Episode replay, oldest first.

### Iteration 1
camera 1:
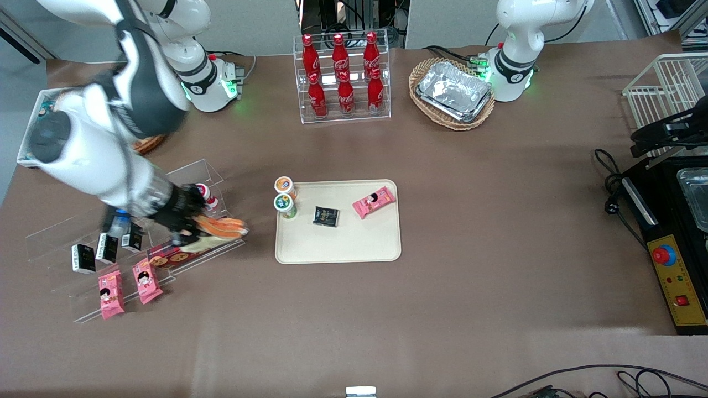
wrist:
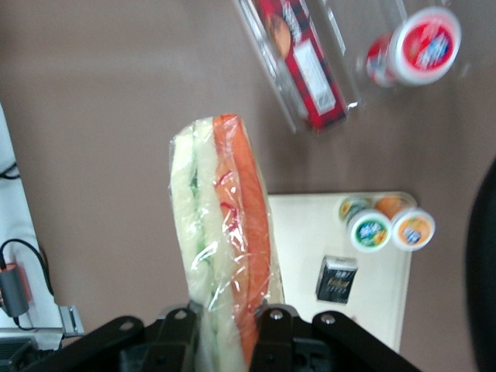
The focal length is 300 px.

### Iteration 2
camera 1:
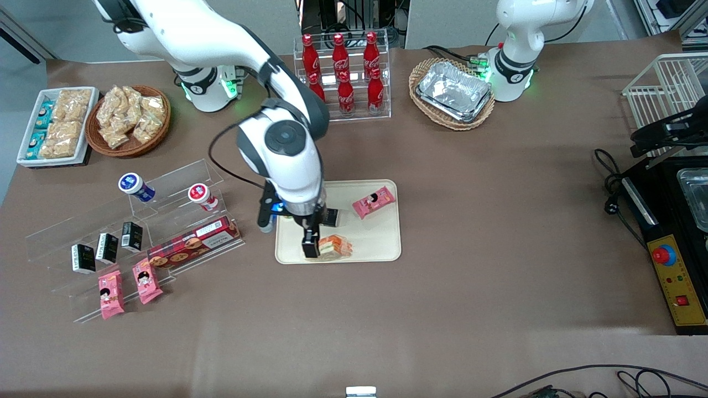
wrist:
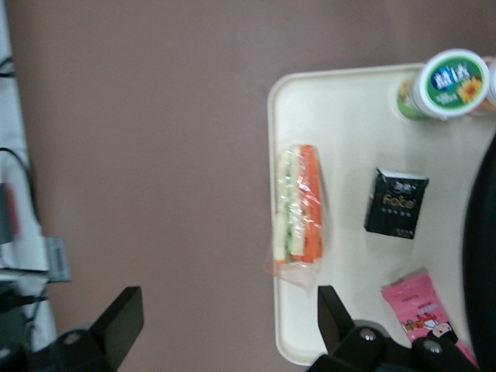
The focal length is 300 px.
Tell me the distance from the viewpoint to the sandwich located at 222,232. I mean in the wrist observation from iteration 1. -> It's about 14.1 cm away.
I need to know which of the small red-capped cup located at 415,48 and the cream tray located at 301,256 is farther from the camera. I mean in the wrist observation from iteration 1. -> It's the cream tray.
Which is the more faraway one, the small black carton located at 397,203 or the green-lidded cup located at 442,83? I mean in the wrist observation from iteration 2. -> The small black carton is further.
